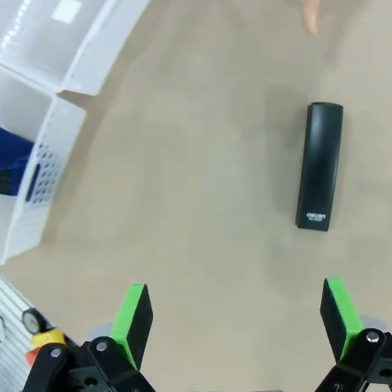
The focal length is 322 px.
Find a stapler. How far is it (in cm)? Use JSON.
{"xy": [319, 164], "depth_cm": 26.2}
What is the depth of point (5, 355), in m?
0.603
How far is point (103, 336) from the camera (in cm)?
9.8
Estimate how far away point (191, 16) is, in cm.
32.5
